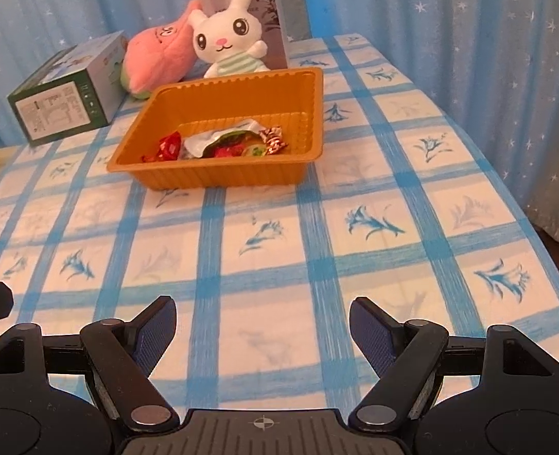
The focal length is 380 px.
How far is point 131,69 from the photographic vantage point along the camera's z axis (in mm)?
658

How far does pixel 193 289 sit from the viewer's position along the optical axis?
1.258ft

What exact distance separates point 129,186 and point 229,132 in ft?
0.542

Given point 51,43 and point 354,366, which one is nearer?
point 354,366

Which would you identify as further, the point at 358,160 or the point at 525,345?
the point at 358,160

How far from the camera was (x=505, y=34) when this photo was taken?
72.9 centimetres

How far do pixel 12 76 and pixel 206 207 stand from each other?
44.53 inches

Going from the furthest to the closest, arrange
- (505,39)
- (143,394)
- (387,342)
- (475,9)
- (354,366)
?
(505,39), (475,9), (354,366), (387,342), (143,394)

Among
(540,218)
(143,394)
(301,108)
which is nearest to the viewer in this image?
(143,394)

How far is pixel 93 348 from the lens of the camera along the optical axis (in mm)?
77

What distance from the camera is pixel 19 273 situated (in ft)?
1.421

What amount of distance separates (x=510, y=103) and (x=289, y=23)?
2.031 ft

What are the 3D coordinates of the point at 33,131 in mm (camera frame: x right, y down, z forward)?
(-502, -192, 654)

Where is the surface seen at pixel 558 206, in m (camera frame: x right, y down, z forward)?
(0.973, -0.062, 1.081)

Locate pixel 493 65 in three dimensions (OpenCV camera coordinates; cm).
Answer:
(53.6, -39.2, 78.6)

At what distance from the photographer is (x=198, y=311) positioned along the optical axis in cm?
36.4

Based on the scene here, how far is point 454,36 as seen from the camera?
73.5cm

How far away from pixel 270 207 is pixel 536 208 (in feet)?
3.718

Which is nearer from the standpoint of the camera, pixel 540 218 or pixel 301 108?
pixel 301 108

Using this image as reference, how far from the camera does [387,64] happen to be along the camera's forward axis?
2.151 ft

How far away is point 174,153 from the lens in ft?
1.690

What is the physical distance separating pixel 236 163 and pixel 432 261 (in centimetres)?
23.2

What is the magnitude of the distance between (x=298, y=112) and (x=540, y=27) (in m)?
0.701
